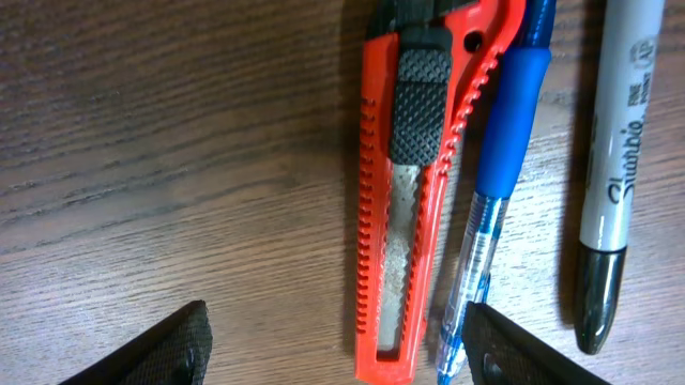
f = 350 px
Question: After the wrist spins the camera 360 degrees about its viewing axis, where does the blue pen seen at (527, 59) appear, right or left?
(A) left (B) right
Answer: (B)

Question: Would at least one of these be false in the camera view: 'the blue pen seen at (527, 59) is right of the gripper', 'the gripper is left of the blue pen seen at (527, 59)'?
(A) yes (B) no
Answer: (B)

